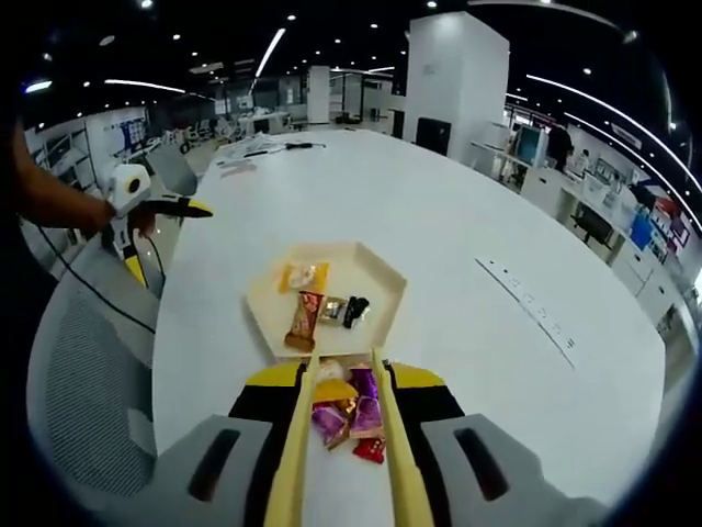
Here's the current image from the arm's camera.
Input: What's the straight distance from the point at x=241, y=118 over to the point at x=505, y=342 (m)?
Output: The vector from the point at x=241, y=118 to the point at x=505, y=342 has a length of 6.387 m.
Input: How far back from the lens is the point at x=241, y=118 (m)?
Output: In this image, the depth of the point at x=241, y=118 is roughly 4.521 m.
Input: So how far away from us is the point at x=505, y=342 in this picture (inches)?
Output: The distance from the camera to the point at x=505, y=342 is 10.6 in.
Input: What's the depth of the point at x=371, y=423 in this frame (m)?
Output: The camera is separated from the point at x=371, y=423 by 0.175 m.
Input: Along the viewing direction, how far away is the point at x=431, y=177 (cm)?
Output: The camera is separated from the point at x=431, y=177 by 77.4 cm.
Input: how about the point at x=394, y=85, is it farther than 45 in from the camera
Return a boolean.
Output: True
